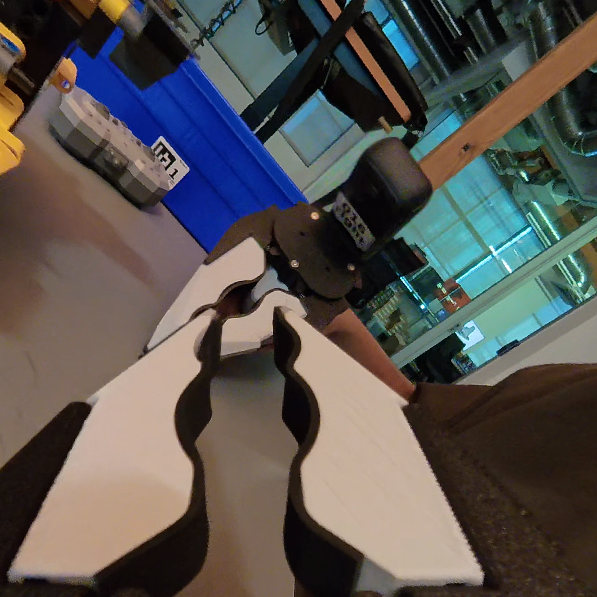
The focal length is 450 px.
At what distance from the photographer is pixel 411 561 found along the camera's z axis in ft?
0.20

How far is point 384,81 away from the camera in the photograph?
163.7 cm

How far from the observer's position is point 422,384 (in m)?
0.48

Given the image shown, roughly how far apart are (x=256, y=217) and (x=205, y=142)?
0.17 meters

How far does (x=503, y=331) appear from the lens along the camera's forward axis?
4428 millimetres

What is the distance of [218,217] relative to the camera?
1.559ft

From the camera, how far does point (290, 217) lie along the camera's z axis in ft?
1.06

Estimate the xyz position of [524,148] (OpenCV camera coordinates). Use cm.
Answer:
(229.3, -147.9, 521.1)

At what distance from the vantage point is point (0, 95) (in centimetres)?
15.8

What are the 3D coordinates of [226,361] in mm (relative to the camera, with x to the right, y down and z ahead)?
(-57, 51, 346)

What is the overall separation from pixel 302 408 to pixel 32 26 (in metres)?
0.16

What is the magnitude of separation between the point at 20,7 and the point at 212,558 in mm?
225

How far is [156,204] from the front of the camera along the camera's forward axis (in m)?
0.46

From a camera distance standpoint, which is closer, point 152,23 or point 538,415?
point 152,23

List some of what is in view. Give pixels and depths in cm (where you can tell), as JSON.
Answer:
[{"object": "tag", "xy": [170, 159]}, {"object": "blue bin", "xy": [194, 124], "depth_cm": 44.6}]

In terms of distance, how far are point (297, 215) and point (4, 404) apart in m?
0.22
